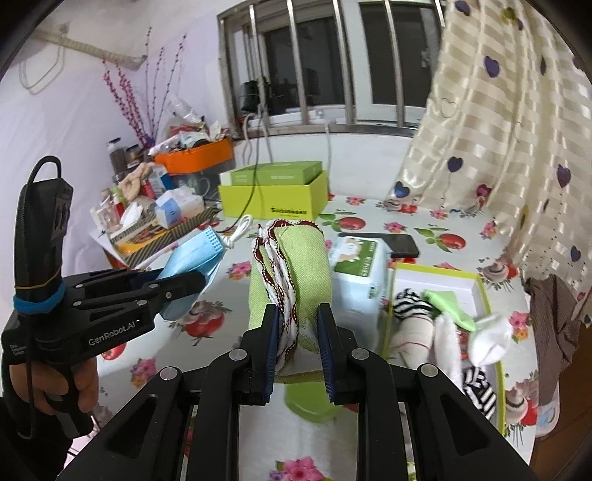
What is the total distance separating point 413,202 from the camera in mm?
557

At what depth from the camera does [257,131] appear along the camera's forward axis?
68.2 cm

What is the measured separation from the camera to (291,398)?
0.163 metres

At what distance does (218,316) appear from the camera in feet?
1.069

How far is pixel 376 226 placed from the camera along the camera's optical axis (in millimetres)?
506

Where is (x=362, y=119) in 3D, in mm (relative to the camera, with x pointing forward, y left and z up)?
(572, -197, 390)

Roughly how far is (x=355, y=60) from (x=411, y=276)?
0.611 metres

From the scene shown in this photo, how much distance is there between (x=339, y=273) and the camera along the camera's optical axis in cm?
28.5

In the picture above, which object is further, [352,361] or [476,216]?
[476,216]

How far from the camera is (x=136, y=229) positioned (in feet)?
2.097

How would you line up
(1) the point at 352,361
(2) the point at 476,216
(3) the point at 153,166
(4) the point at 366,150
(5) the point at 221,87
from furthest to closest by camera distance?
(3) the point at 153,166 → (5) the point at 221,87 → (4) the point at 366,150 → (2) the point at 476,216 → (1) the point at 352,361

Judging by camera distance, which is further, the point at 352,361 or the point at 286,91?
the point at 286,91

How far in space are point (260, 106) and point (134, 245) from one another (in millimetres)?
594

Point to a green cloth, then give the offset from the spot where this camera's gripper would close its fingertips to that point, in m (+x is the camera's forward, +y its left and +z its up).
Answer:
(303, 259), offset (0.012, -0.004, 0.032)

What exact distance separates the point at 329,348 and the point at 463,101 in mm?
545

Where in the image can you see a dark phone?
(388, 242)

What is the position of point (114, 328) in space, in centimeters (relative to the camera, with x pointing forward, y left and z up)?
(9.0, 9.9, -4.2)

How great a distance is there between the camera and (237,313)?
32.9 cm

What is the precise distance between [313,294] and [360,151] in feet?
1.817
